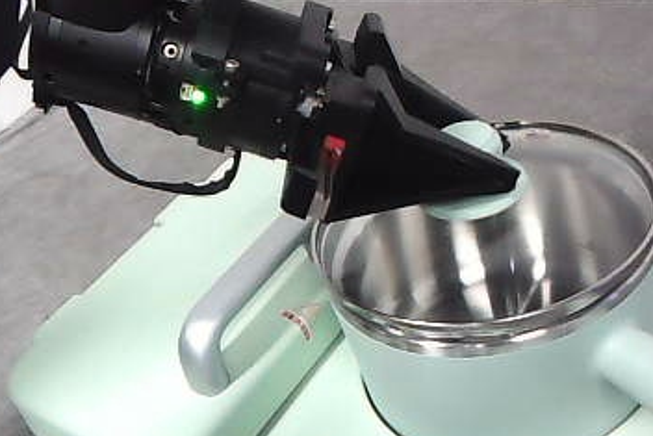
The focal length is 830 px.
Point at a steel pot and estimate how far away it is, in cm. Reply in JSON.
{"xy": [475, 371], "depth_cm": 35.0}
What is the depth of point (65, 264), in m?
0.744
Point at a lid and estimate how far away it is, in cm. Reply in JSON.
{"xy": [449, 303], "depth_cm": 40.6}
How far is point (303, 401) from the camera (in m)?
0.463
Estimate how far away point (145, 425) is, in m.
0.441
